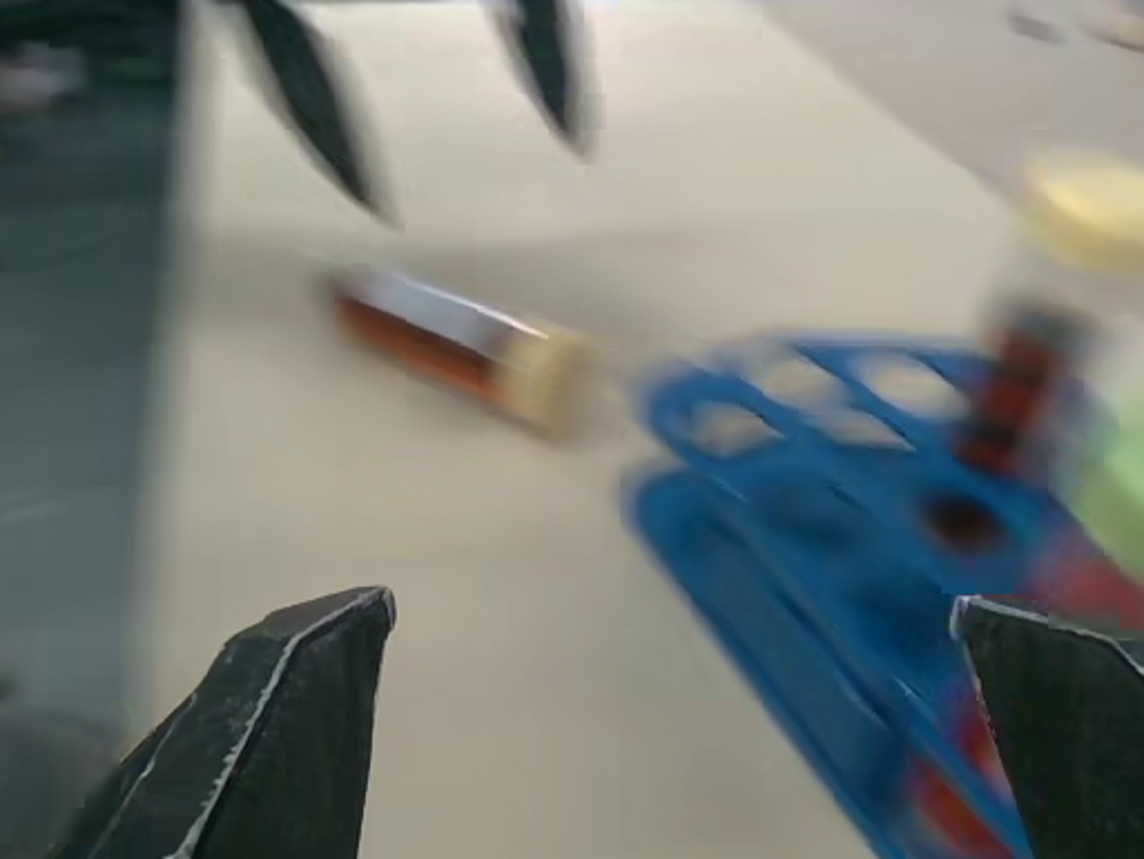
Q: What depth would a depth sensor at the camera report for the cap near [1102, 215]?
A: roughly 7.2in
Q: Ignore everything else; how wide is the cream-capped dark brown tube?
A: roughly 1.1in
